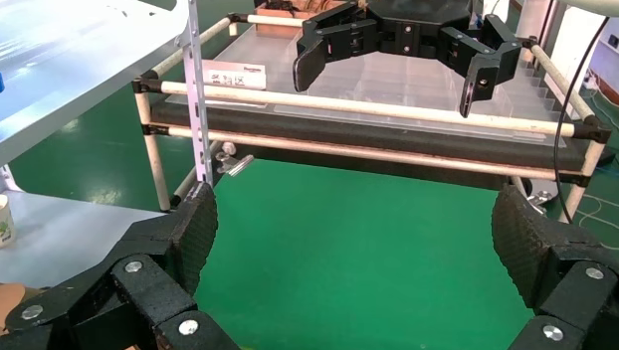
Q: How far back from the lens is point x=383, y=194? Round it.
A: Approx. 83cm.
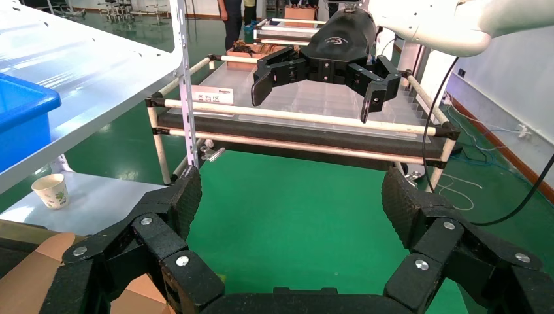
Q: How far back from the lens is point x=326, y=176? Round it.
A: Approx. 83cm.
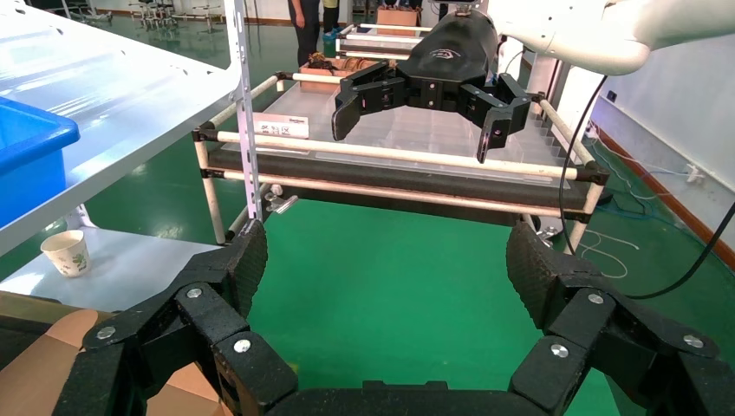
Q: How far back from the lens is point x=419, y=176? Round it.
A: Approx. 115cm.
